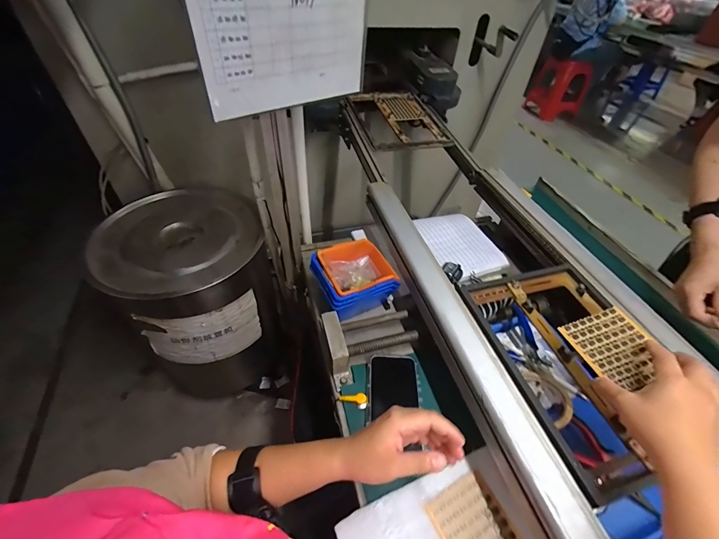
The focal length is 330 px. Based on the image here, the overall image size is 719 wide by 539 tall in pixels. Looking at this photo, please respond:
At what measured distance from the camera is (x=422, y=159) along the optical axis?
1.30 meters

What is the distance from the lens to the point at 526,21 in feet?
3.52

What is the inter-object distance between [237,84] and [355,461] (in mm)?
415

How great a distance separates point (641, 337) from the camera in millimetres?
401

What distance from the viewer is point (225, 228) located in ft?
2.92

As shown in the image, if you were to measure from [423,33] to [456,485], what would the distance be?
1206 millimetres

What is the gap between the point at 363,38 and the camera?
0.42m

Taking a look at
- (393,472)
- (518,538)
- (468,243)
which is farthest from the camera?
(468,243)

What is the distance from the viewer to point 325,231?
1.36 m

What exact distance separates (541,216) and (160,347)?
967mm

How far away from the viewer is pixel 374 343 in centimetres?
53.8

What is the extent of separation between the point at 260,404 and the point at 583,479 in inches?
40.48

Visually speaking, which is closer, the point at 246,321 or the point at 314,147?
the point at 246,321

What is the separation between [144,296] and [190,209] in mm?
333

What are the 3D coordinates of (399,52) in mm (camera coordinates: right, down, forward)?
(133, -720, 1084)

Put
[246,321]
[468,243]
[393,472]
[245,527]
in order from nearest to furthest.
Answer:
[245,527], [393,472], [468,243], [246,321]

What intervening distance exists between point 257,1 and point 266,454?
0.47 m

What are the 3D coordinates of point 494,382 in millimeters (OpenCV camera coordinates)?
(171, 144, 416)

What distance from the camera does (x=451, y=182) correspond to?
1464 millimetres

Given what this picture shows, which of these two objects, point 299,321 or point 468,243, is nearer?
point 468,243

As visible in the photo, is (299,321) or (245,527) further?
(299,321)

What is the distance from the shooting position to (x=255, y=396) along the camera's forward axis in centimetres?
119.6

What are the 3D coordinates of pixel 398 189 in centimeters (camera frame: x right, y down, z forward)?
(16.4, -33.8, 137.9)
